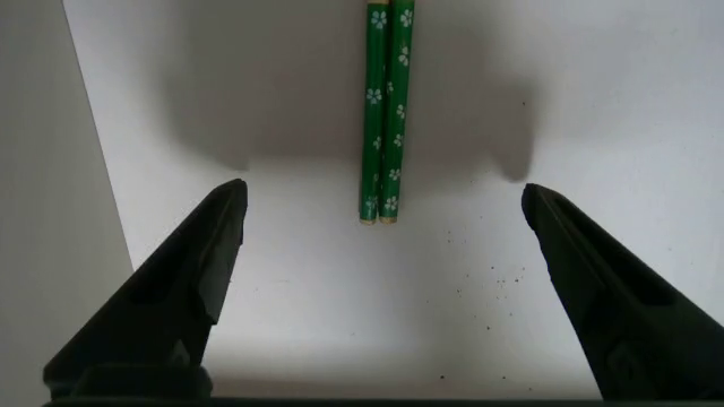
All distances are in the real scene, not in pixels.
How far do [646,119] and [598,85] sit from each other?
0.024 m

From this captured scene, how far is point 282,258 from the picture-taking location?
164 millimetres

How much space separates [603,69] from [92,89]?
0.183 metres

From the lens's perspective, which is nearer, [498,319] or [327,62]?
[327,62]

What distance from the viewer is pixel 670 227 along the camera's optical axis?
0.153 meters

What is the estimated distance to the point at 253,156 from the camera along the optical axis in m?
0.145

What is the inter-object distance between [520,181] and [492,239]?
0.027 meters

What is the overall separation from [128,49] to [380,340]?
16.1 centimetres

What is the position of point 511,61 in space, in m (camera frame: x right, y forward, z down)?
(0.053, 0.128, -0.049)

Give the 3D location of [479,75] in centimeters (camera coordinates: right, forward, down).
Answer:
(4.2, 13.0, -4.5)

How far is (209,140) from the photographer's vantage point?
0.142m

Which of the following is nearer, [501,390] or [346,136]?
[346,136]

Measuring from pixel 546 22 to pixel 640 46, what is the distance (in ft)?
0.113

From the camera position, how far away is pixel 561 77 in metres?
0.130

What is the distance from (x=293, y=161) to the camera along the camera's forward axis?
5.72 inches

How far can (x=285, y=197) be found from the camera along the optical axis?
15.2 cm

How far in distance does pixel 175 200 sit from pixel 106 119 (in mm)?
39

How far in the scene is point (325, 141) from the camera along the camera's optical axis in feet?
0.465

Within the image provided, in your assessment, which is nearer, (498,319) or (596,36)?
(596,36)

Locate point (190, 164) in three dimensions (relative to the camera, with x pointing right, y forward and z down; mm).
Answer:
(-67, 147, -16)

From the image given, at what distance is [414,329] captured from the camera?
0.179 metres
